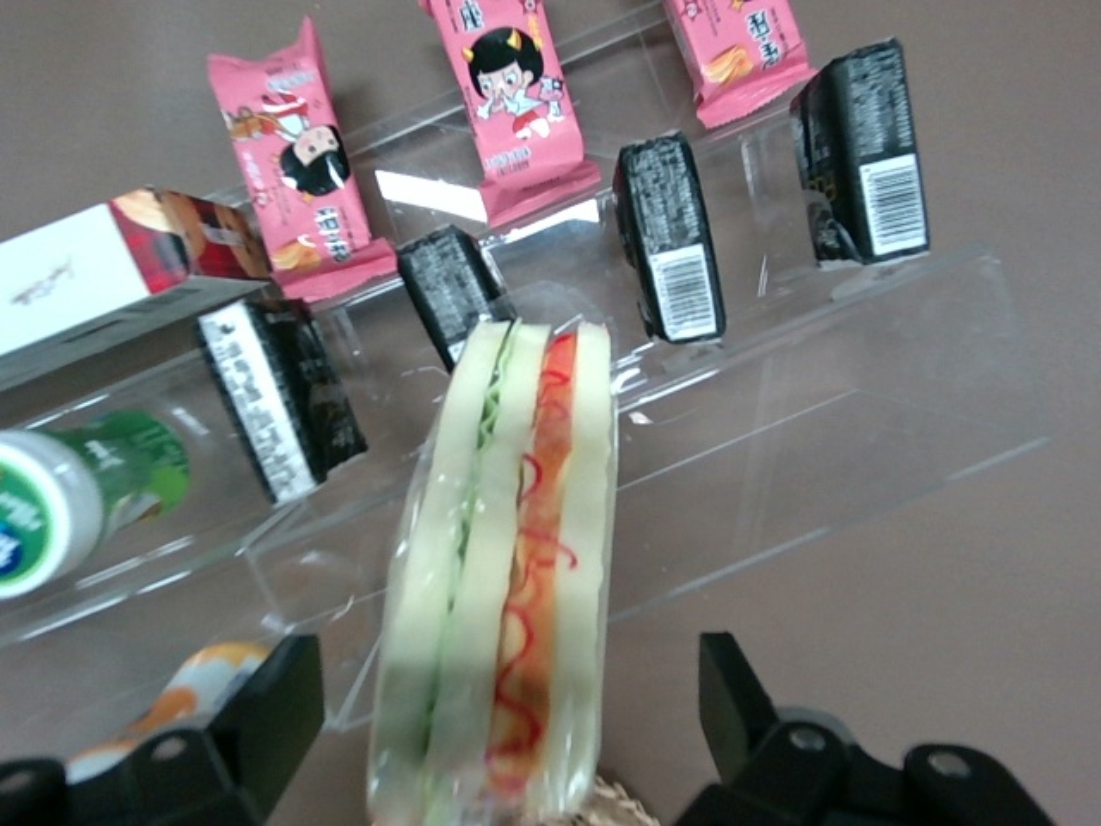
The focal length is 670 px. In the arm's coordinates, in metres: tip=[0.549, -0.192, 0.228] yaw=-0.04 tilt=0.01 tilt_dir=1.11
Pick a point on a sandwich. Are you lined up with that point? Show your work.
Sandwich: at (510, 585)
Where the gripper would land: (517, 635)
Offset right in the picture ~ -0.002 m
Offset up in the picture ~ 0.009 m
Picture right, in the arm's axes = (cos(yaw), sin(yaw)) = (cos(-0.04), sin(-0.04)) = (0.999, -0.040)
Picture up, in the arm's axes = (-sin(yaw), cos(yaw)) = (0.040, 0.999)
Move = offset right * picture right + offset up * picture up = -0.002 * (0.999, -0.040) + 0.009 * (0.040, 0.999) = (-0.002, 0.009) m
Target = tip + move = (0.549, -0.192) + (-0.002, 0.009) = (0.547, -0.183) m
Distance to move = sqrt((-0.002)**2 + 0.009**2) = 0.009 m
Lined up (within 0.02 m)? 0.009 < 0.02, so yes
